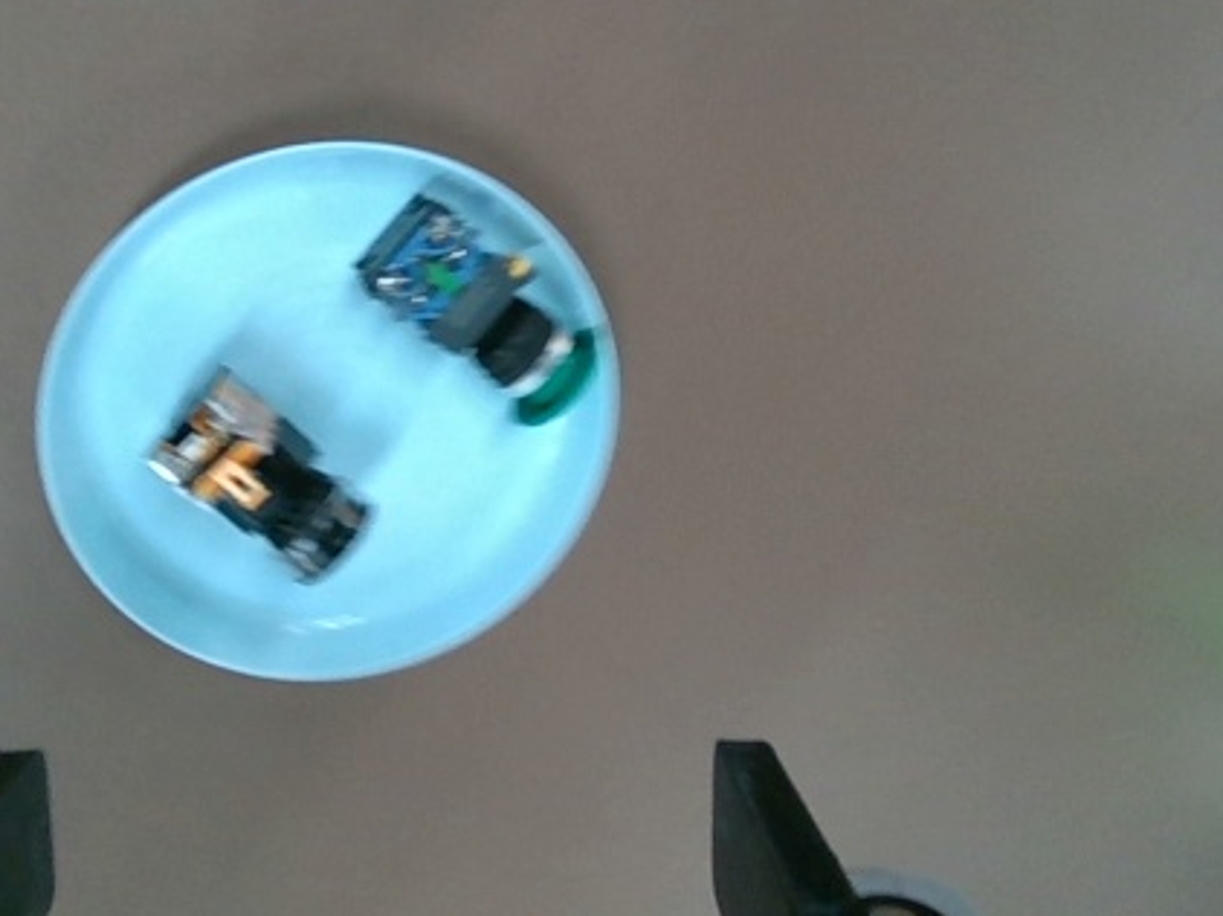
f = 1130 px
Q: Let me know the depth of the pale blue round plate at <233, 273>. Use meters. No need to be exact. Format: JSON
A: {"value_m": 0.35}
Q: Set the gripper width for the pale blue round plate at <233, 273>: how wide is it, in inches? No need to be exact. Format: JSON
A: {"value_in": 7}
